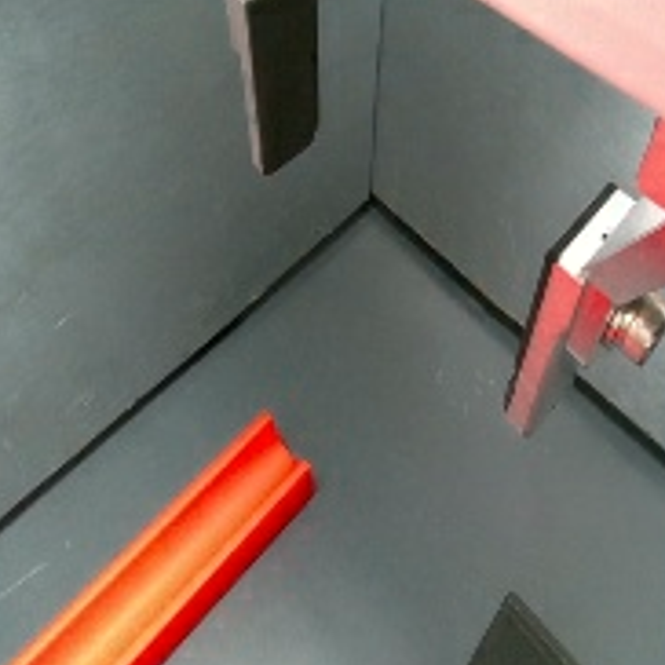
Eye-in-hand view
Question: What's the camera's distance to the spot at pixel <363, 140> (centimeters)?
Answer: 40.6 centimeters

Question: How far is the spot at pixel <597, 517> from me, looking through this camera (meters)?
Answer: 0.295 meters

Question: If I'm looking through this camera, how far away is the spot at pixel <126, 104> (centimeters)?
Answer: 33.0 centimeters

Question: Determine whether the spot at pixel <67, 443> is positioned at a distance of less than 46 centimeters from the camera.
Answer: yes

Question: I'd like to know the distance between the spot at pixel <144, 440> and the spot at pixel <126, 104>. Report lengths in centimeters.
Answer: 14.3 centimeters

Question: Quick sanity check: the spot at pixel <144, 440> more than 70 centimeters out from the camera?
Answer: no

